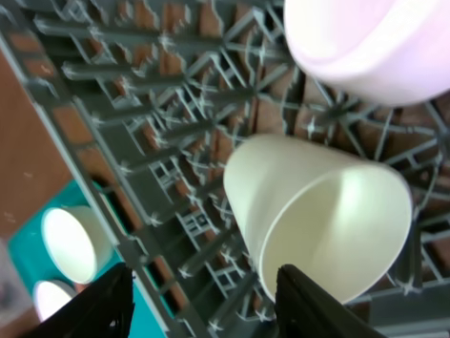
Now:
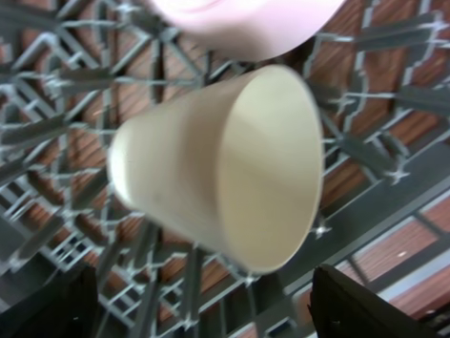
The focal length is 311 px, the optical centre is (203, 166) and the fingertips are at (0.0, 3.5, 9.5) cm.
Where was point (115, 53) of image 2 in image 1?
[263, 74]
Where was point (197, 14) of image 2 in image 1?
[319, 67]
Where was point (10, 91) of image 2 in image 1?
[181, 93]
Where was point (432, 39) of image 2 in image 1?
out of view
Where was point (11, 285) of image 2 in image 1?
[152, 234]
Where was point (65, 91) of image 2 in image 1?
[211, 107]
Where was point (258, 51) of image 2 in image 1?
[375, 99]
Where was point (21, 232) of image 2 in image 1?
[167, 199]
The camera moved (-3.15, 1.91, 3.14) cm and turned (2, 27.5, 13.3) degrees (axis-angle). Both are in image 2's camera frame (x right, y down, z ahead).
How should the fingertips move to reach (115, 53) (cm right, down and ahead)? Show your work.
Match in image 1: (263, 74)
Lens distortion: small
Corrected for the turn = (263, 74) rotated by (-2, -27.5, -13.3) degrees = (89, 89)
Shift in y = 89 - 53 = 36 px
Pixels from centre = 89 - 166 = -77 px
Depth = (focal length * move down - pixels from centre * move ahead) / shift = (311 * 1.91 - (-77) * 3.14) / 36 = (594.01 - (-241.78)) / 36 = 835.79 / 36 = 23.2 cm
Right of the camera = (x - centre x) * depth / focal length = (115 - 203) * 23.2 / 311 = -6.6 cm
Down from the camera = (y - centre y) * depth / focal length = (53 - 166) * 23.2 / 311 = -8.4 cm
Offset = (right, down, depth) - fingertips = (-6.6, -8.4, 23.2) - (0.0, 3.5, 9.5) = (-6.6, -11.9, 13.7) cm
Is that point where the fingertips would close? no
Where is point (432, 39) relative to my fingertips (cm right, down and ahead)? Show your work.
Match in image 1: out of view, so can't triangulate
Estimated depth: about 21.1 cm
Right of the camera: about 15.8 cm
Down from the camera: about -8.8 cm
Offset = (right, down, depth) - fingertips = (15.8, -8.8, 21.1) - (0.0, 3.5, 9.5) = (15.8, -12.3, 11.6) cm
Is that point where the fingertips would close? no
